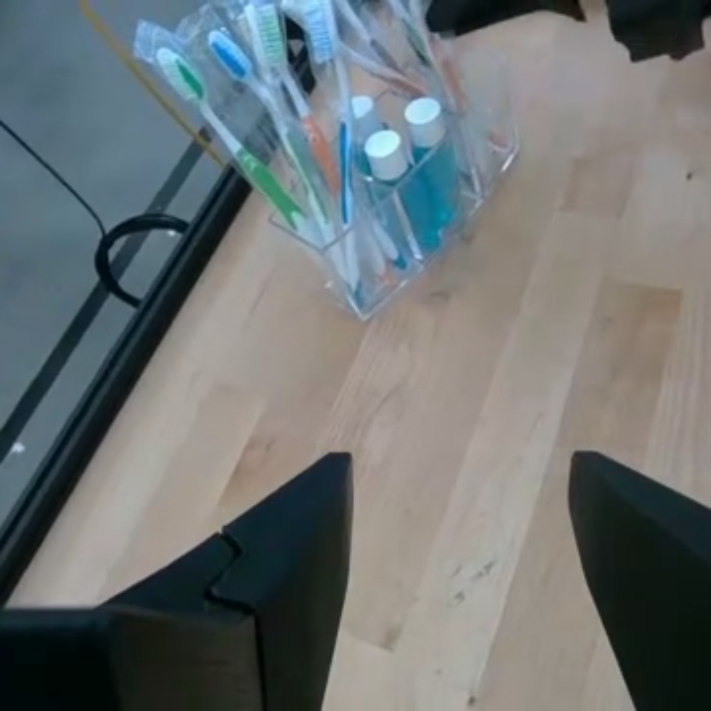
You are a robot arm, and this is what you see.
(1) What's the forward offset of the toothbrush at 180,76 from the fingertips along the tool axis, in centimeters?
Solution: 26.3
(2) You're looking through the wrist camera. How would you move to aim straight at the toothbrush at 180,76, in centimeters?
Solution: 12.4 left, 8.2 up
